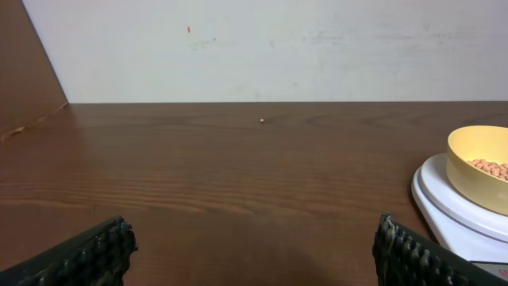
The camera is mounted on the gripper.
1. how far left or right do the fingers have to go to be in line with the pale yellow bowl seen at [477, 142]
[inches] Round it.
right by 11 inches
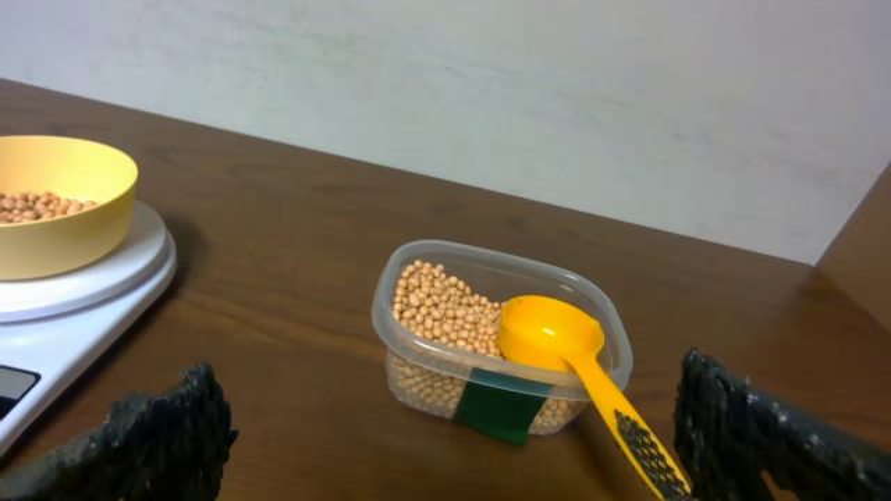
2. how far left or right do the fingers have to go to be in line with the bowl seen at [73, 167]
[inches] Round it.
left by 10 inches
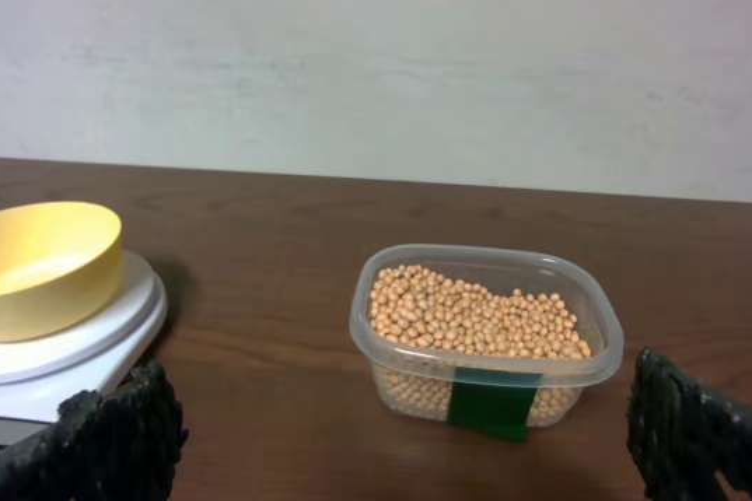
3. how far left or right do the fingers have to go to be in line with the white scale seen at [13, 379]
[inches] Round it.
left by 9 inches
